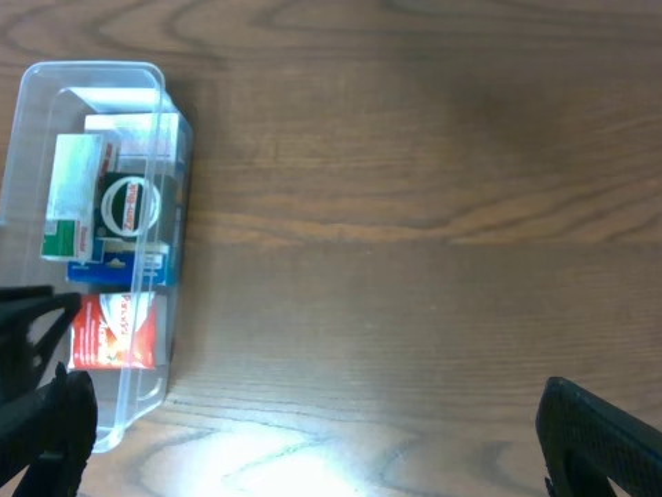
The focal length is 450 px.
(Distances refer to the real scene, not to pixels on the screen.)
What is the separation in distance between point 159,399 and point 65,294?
14.8 centimetres

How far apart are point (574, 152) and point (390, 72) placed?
0.637 ft

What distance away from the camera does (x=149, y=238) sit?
1.314 feet

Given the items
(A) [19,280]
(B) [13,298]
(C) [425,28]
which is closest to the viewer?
(B) [13,298]

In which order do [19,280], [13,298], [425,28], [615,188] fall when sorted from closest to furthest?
[13,298] < [19,280] < [615,188] < [425,28]

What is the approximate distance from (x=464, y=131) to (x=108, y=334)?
15.28 inches

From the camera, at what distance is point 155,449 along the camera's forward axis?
426 millimetres

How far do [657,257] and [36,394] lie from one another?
0.487 m

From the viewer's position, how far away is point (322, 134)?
45.4 centimetres

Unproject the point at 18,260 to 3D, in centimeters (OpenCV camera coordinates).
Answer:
(-27.8, 1.0, 38.6)

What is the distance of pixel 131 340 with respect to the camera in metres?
0.367

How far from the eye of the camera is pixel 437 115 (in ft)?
1.469

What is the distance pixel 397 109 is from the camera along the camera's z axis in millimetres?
452

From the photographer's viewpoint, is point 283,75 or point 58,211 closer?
point 58,211

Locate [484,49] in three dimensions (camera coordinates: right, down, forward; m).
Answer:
(0.155, -0.201, 0.453)

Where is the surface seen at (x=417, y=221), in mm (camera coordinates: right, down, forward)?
(83, -26, 436)

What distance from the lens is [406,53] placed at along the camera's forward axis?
45.9 centimetres

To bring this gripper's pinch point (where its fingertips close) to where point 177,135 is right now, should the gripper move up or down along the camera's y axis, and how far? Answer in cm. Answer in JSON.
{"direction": "up", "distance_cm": 14.4}

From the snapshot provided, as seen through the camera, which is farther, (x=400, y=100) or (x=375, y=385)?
(x=400, y=100)

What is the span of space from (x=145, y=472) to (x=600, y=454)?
17.78 inches

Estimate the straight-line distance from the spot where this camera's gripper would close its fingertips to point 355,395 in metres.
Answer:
0.341

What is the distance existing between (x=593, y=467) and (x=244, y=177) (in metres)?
0.413

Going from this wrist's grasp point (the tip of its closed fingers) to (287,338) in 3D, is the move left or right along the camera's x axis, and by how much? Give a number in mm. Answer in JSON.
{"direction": "left", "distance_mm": 39}

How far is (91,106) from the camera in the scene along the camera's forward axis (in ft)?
1.421

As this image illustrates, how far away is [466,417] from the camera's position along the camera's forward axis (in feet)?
1.345

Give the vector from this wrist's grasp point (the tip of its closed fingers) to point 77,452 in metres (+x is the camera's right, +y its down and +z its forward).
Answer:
(-0.047, 0.006, -0.008)
